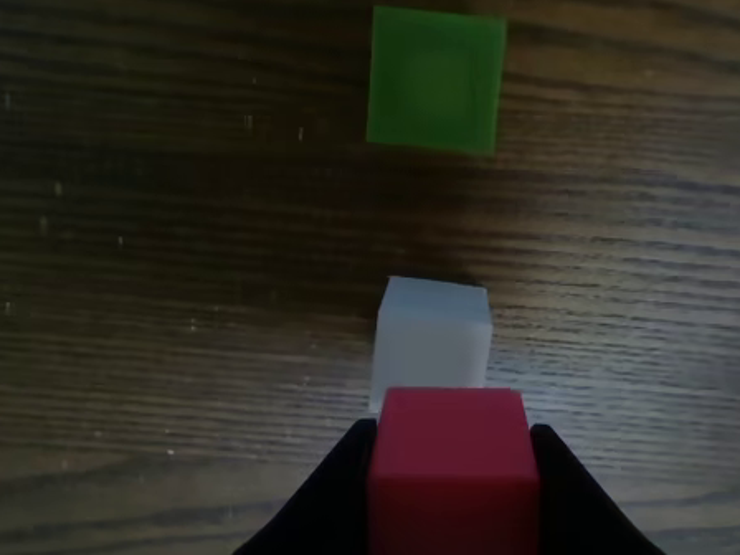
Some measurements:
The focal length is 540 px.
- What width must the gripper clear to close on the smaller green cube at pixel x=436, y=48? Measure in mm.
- About 25 millimetres.
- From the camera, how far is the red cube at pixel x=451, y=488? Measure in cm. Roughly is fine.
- About 8 centimetres.
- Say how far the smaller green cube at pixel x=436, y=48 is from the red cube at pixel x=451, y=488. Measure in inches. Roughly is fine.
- About 3 inches.
